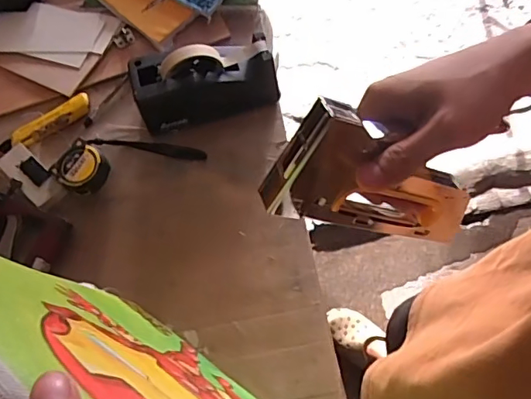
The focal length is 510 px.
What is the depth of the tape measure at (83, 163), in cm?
70.7
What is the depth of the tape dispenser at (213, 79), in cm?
71.7
